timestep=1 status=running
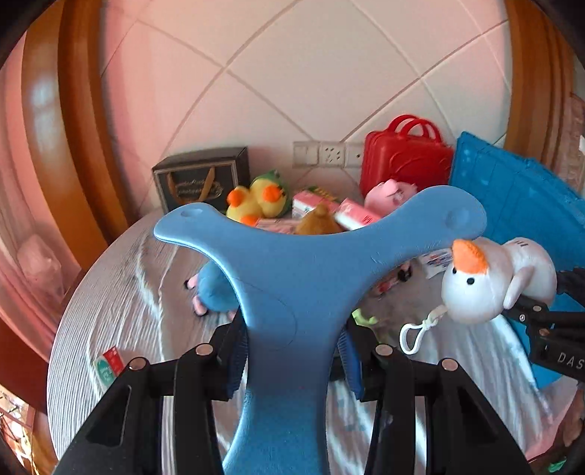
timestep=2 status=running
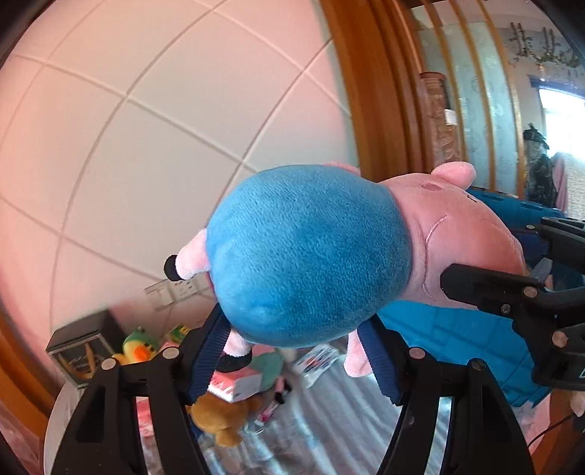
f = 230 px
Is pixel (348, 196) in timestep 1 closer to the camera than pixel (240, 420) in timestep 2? No
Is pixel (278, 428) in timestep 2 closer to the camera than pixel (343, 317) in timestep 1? No
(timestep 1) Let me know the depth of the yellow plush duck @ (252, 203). 57.1 cm
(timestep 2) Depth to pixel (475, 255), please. 7.9 cm
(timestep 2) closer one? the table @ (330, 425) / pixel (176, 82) The table @ (330, 425)
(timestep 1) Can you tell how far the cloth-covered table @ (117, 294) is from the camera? 40.9 cm
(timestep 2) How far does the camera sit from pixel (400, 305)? 28.8 cm
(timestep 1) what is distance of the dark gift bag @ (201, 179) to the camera 57.1 cm
